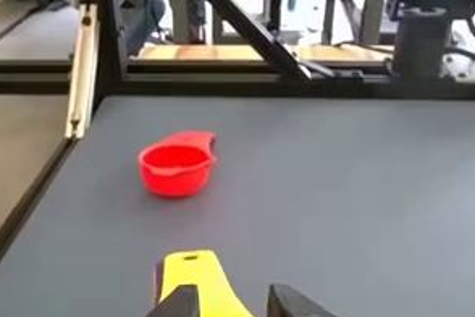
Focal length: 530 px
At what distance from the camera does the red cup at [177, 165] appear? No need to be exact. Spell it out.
four hundred seventy millimetres

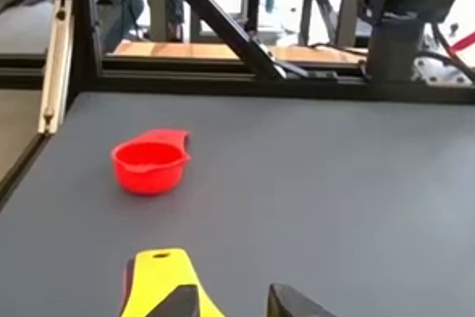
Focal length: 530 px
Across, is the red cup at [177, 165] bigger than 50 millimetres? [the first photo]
yes

